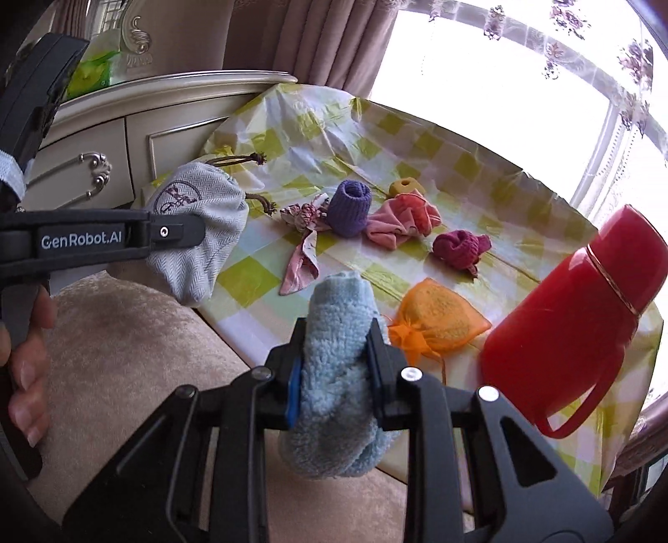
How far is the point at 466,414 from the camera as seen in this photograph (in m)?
0.063

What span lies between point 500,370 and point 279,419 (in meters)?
0.232

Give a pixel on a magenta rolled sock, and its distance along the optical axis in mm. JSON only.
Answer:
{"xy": [459, 248], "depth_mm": 341}

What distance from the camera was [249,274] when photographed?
273 millimetres

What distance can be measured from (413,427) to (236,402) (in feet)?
0.175

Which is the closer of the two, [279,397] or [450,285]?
[279,397]

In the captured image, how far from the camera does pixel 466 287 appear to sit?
0.340 metres

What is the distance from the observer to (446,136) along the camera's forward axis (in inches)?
21.37

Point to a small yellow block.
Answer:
(404, 188)

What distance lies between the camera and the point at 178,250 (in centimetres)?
12.9

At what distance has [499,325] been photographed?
0.244 metres

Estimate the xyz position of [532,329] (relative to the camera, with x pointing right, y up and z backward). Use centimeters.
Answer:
(17.5, -6.2, -17.6)

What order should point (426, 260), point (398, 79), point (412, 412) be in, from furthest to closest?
1. point (398, 79)
2. point (426, 260)
3. point (412, 412)

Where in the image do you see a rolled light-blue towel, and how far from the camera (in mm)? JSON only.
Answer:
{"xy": [338, 376], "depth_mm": 89}

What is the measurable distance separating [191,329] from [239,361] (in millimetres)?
47

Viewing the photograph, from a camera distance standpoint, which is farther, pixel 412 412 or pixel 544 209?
pixel 544 209

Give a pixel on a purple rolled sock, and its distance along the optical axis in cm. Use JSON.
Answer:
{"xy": [351, 209], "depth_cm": 33.4}

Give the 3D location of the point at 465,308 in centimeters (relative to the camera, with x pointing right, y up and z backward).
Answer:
(14.9, -5.6, -26.8)

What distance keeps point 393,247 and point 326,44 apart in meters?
0.493

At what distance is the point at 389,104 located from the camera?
638 millimetres

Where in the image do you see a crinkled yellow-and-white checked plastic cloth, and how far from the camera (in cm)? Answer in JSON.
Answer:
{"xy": [267, 271], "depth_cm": 28.3}

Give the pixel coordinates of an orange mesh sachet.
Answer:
(434,321)

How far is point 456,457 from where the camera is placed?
0.045 meters
